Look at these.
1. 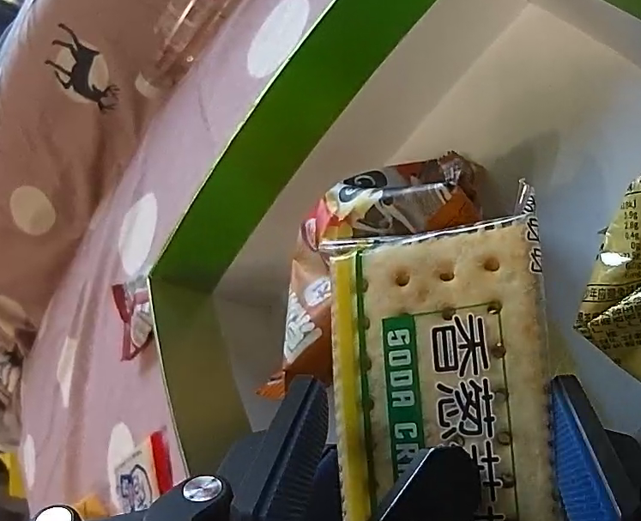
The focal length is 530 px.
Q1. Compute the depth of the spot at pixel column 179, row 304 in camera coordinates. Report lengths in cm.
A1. 22.9 cm

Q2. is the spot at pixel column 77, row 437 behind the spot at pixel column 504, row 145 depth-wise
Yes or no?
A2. yes

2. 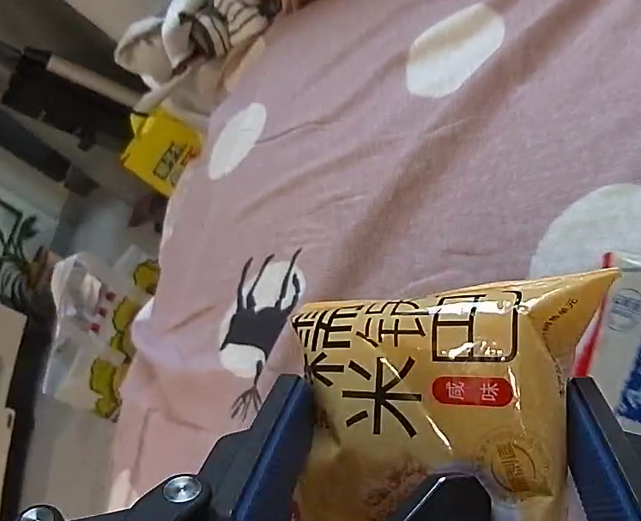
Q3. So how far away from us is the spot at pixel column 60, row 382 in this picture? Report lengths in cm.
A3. 82.0 cm

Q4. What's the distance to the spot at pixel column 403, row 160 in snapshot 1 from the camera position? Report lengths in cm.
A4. 22.3 cm

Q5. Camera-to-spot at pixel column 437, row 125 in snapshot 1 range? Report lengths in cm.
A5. 21.4 cm

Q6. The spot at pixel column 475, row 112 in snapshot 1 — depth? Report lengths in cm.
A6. 20.0 cm

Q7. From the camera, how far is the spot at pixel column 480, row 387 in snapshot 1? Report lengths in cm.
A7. 10.9 cm

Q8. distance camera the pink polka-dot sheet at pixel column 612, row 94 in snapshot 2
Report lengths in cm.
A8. 20.7 cm

